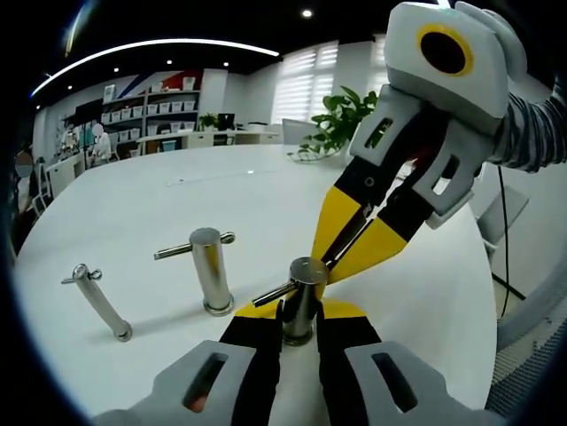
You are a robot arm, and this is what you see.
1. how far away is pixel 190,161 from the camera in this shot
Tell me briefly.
0.56 meters.
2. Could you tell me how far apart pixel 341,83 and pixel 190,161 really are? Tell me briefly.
I'd say 2.90 meters.
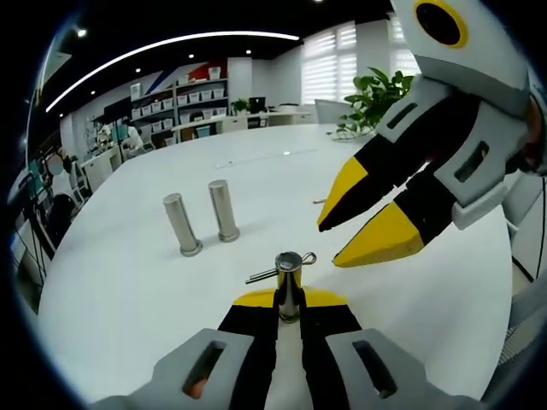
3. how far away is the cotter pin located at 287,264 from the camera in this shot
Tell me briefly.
0.09 meters.
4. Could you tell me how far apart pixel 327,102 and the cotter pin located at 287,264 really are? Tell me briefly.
I'd say 1.44 meters.
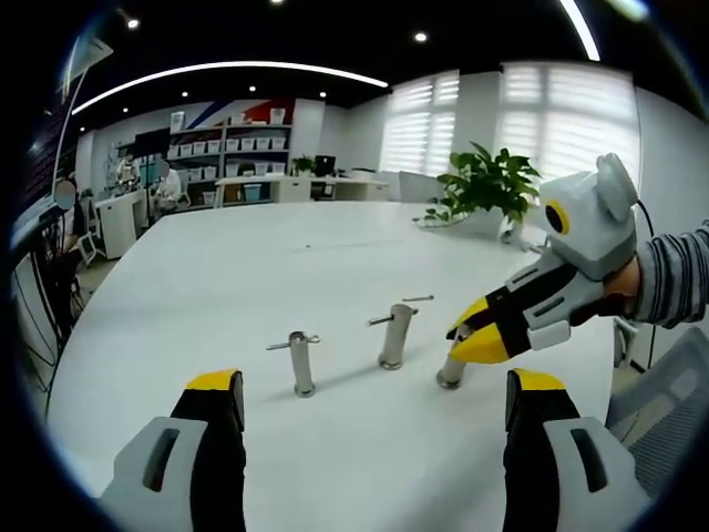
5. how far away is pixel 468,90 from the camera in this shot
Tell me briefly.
2.26 meters.
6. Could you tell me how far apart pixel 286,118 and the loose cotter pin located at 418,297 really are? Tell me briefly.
I'd say 5.58 meters.
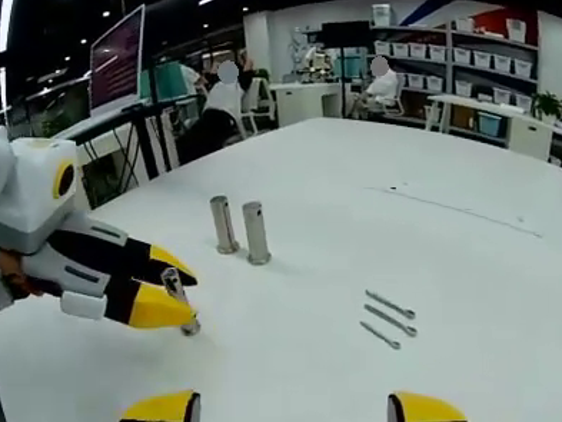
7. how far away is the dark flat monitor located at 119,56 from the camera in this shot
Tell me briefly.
0.62 meters.
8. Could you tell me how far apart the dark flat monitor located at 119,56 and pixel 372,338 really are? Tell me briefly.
I'd say 0.80 meters.
